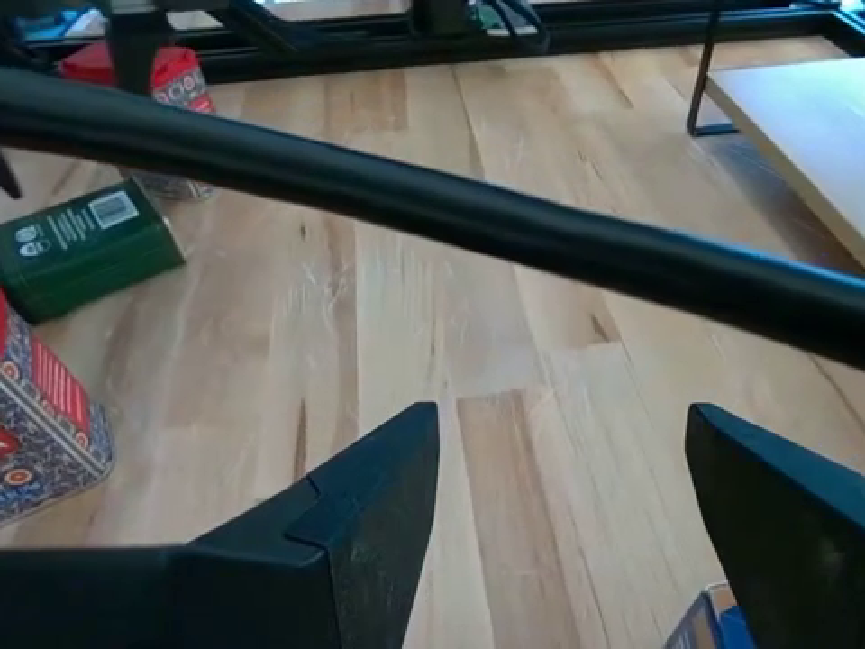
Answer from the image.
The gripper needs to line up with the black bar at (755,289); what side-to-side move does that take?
1.1 cm to the right
